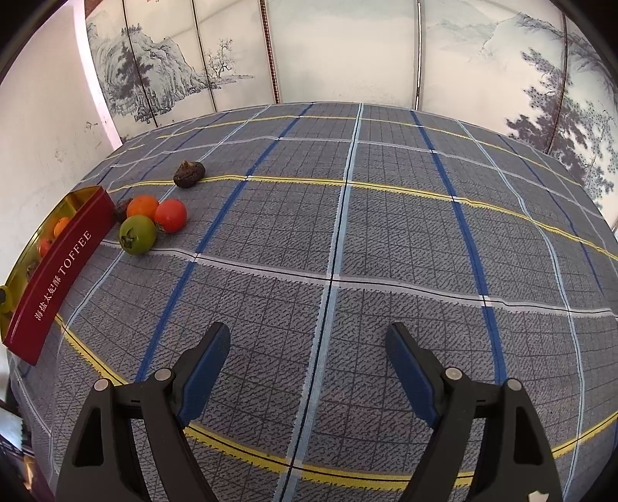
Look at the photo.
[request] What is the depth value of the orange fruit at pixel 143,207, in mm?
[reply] 189 mm
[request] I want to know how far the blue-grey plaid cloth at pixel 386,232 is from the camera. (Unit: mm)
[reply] 170 mm
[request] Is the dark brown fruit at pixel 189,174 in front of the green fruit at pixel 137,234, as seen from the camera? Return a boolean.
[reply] false
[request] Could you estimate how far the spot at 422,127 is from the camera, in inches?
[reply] 12.5 in
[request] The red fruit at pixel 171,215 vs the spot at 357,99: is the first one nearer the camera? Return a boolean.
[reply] true
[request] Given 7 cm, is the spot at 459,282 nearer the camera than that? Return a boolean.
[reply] false
